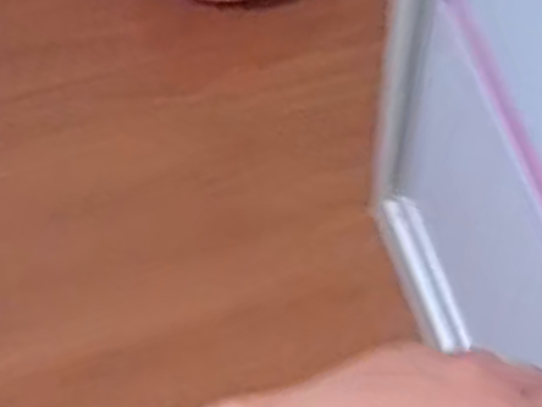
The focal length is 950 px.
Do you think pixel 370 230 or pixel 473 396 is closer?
pixel 473 396

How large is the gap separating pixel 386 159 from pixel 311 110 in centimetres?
37.8

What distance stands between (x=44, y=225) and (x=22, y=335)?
192 mm

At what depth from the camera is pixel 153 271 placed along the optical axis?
163.3 centimetres

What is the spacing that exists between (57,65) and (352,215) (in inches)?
26.50

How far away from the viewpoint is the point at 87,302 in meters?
1.616

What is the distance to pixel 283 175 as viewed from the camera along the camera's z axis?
1.690 m

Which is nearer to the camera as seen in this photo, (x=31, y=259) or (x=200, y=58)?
(x=31, y=259)

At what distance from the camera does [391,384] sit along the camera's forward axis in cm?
31.8

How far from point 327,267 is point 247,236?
0.155 metres

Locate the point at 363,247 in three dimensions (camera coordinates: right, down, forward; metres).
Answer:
(0.155, 0.074, 1.592)

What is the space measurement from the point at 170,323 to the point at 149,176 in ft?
0.895

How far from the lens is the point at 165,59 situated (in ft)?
6.037

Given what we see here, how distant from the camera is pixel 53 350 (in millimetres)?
1592

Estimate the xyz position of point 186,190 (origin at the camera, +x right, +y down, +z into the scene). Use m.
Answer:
(-0.150, -0.023, 1.695)

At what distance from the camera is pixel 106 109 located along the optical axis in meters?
1.788

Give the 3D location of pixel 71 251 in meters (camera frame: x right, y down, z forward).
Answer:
(-0.341, 0.082, 1.642)

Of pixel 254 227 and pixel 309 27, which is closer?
pixel 254 227

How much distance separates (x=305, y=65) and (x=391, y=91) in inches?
22.76

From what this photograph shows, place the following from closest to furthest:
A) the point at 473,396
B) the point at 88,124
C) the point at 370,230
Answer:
1. the point at 473,396
2. the point at 370,230
3. the point at 88,124

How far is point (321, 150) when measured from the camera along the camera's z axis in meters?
1.711

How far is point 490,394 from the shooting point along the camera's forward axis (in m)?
0.313

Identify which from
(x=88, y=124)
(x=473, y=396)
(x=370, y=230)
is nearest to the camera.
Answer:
(x=473, y=396)
